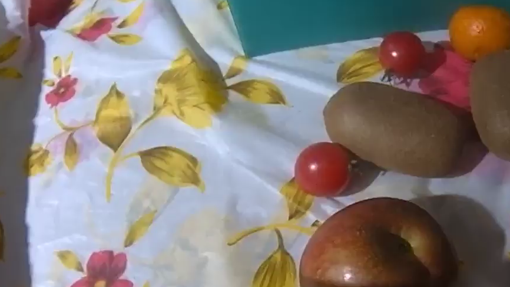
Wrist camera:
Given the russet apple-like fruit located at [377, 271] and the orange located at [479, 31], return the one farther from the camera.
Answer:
The orange.
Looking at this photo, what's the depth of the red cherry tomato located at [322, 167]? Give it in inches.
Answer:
~8.5 in.
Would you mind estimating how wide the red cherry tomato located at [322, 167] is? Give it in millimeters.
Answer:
~27 mm.
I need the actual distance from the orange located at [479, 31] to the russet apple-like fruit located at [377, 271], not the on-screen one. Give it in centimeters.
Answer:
~15.8 cm.
